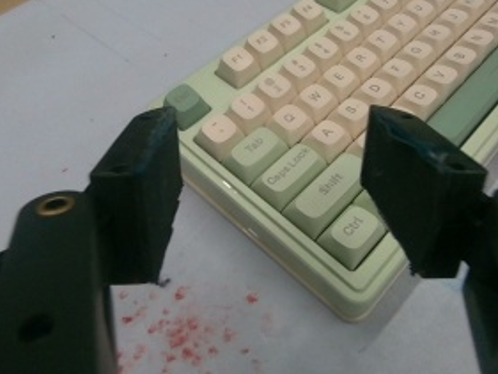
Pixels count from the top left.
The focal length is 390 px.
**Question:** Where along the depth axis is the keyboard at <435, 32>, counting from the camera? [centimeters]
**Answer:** 21.2

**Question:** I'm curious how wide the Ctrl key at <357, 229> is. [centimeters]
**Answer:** 2.2

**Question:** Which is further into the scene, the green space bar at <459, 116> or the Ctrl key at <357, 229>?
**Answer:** green space bar

